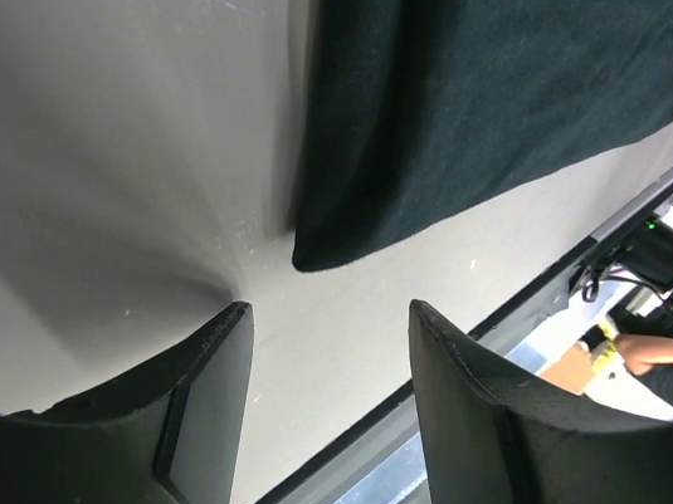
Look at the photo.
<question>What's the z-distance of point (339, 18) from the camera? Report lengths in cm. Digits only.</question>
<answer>9.7</answer>
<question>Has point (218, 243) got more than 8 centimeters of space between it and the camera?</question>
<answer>Yep.</answer>
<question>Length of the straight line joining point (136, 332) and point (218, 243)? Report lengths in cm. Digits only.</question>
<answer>3.3</answer>
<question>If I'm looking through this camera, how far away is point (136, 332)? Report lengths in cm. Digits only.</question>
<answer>13.0</answer>
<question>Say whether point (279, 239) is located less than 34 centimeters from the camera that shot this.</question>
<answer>Yep.</answer>
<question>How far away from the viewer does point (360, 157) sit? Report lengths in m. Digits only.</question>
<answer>0.120</answer>
